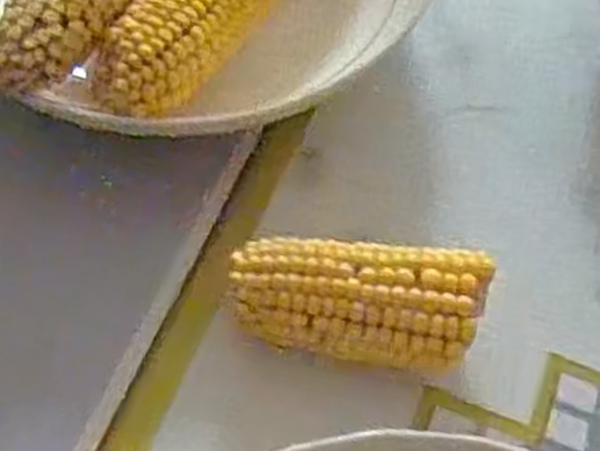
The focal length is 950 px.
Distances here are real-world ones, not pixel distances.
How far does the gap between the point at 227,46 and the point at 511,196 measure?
0.385ft

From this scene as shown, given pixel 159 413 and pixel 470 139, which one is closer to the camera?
pixel 159 413

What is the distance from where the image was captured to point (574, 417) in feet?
1.03

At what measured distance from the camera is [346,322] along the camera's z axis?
0.29 meters

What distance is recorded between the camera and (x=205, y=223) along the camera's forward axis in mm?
340

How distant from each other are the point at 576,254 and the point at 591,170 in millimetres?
37

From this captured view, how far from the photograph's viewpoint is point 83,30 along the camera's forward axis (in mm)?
319

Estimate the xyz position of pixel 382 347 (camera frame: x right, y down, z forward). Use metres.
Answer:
(0.024, 0.036, 0.294)

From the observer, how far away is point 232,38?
33.5cm

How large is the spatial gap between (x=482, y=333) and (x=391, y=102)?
3.89 inches

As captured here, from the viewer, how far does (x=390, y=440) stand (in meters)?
0.27

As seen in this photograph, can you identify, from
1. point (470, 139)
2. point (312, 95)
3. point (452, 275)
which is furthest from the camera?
point (470, 139)

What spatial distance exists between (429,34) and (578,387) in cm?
15.3

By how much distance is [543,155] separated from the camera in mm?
366

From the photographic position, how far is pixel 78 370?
0.31m

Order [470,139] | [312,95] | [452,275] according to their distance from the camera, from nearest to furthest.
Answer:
[452,275] < [312,95] < [470,139]

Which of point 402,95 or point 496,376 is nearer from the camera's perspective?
point 496,376

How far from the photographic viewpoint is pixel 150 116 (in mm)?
317

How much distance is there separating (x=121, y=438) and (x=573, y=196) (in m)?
0.18

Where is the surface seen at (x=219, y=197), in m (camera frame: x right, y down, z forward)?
(-0.029, -0.010, 0.345)

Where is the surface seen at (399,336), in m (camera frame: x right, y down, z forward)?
(0.030, 0.033, 0.292)

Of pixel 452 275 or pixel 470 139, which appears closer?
pixel 452 275
